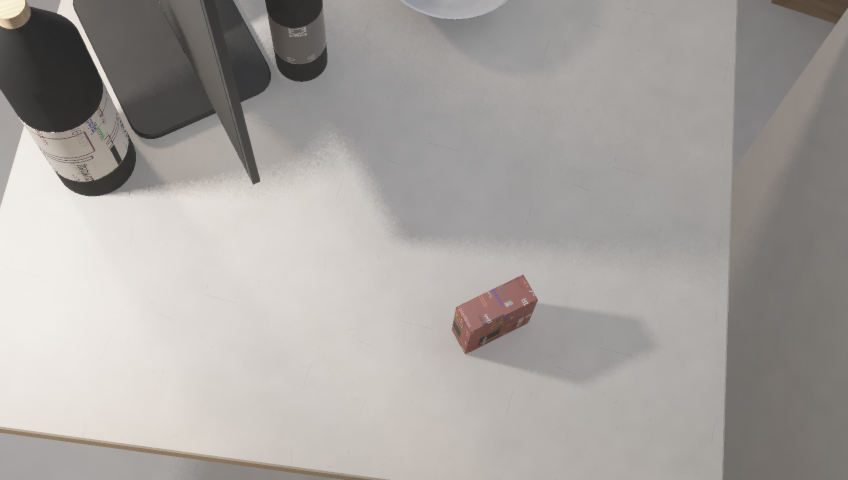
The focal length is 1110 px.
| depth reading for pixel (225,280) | 1.183 meters |
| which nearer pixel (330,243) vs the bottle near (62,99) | The bottle near (62,99) |
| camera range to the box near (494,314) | 1.094 meters |
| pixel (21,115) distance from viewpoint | 1.050 meters |
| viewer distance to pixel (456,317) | 1.118 meters |
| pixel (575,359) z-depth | 1.164 meters |
